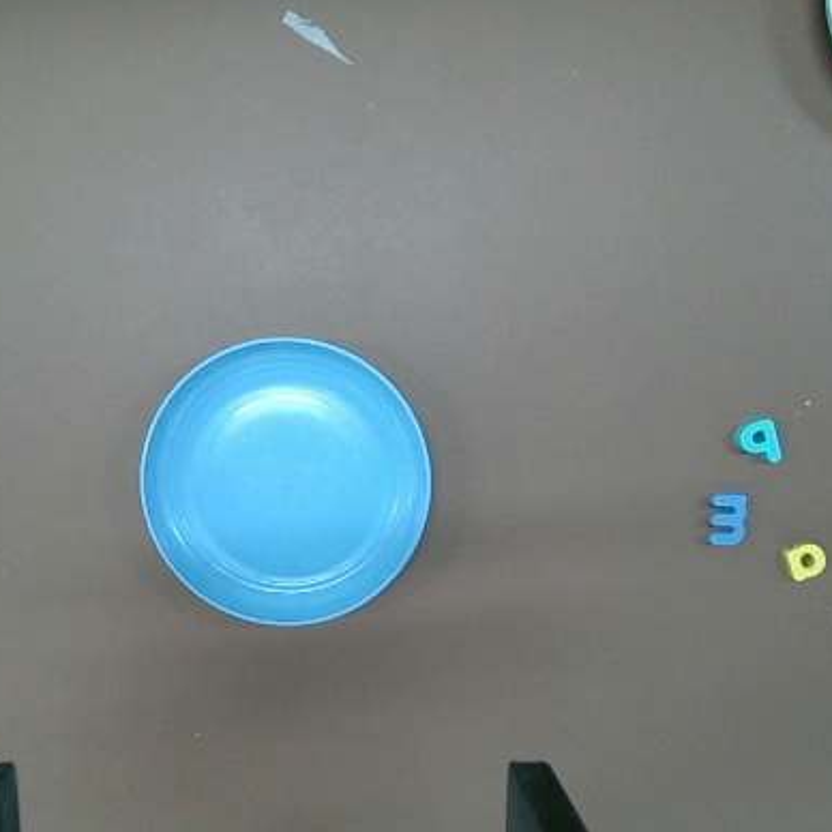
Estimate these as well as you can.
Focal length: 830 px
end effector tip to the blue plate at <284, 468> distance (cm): 41.5
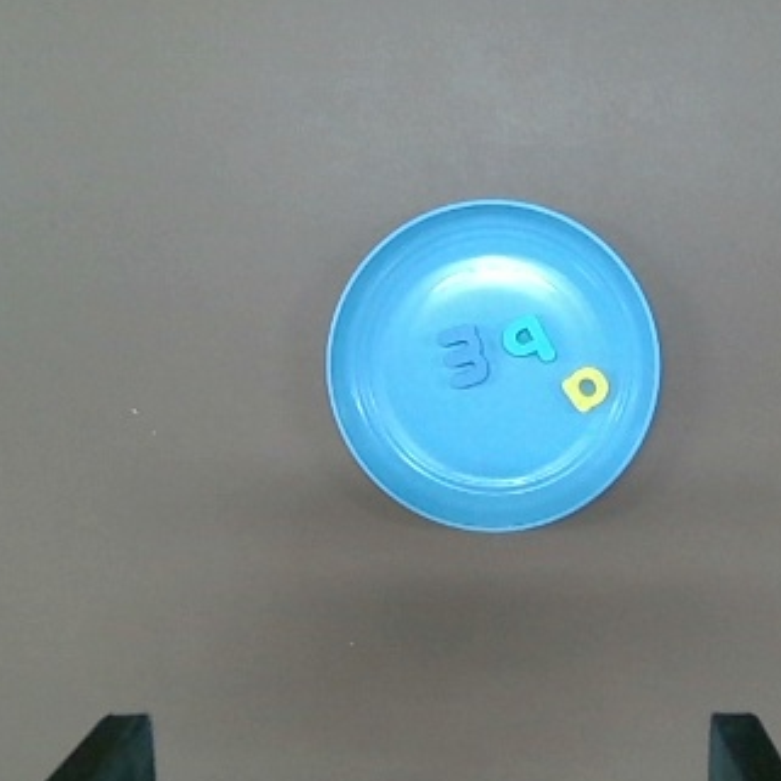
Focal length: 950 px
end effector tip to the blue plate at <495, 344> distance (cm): 41.4
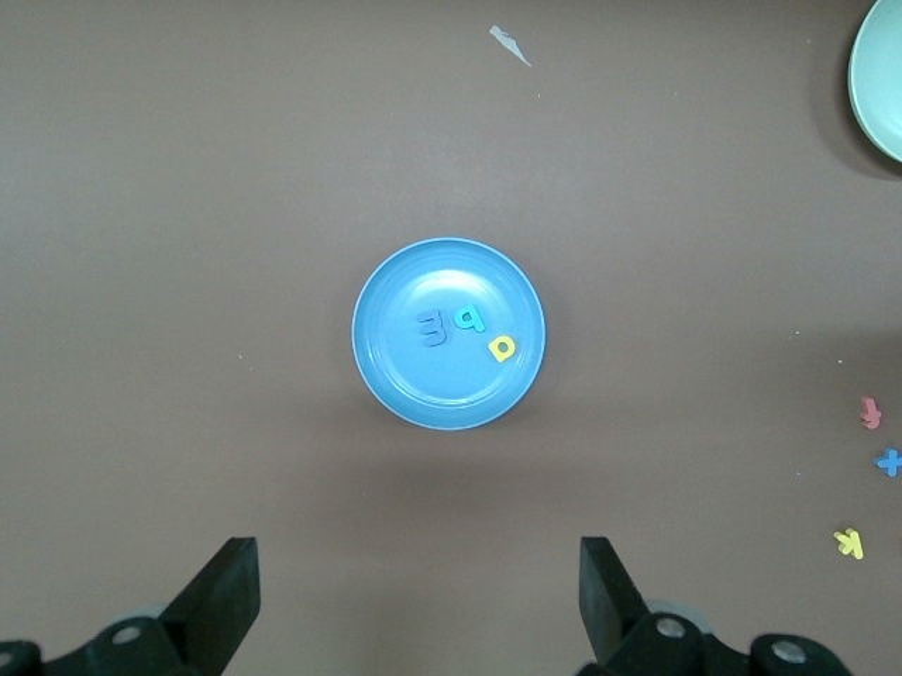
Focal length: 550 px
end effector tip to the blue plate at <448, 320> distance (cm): 41.3
